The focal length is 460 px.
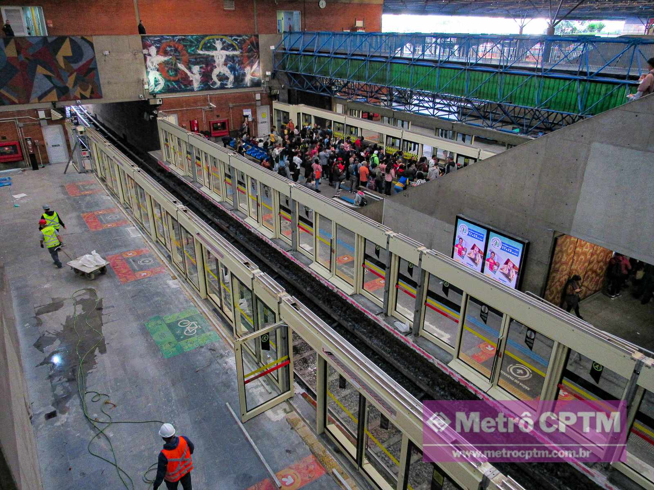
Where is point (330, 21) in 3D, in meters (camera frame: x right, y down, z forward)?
(0.26, -16.94, 34.44)

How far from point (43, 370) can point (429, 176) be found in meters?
13.5

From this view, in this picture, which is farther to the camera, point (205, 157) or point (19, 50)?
point (19, 50)

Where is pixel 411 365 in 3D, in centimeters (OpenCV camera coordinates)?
(177, 253, 954)

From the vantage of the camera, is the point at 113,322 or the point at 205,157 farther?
the point at 205,157

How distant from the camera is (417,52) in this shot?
821 inches

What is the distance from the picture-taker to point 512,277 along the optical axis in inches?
436

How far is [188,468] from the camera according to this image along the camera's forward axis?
5723mm

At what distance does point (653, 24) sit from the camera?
2019 cm

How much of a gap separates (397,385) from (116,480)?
4138 millimetres

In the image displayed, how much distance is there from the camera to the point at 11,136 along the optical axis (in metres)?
23.5

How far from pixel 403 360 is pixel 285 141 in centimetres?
1690

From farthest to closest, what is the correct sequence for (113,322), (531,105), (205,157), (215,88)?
(215,88) > (205,157) > (531,105) > (113,322)

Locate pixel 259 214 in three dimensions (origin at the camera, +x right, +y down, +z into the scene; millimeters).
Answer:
(-2296, -1026, 15562)

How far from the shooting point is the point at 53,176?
21594 millimetres

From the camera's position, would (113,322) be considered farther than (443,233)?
No

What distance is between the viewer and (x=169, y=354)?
8820 millimetres

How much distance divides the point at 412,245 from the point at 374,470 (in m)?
4.39

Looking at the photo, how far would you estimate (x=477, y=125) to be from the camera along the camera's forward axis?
19875mm

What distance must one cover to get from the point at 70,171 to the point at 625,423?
24.0 meters

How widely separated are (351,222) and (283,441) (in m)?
5.28

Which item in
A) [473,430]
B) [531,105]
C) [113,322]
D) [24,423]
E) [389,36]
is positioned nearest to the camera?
[24,423]

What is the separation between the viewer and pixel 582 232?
943cm
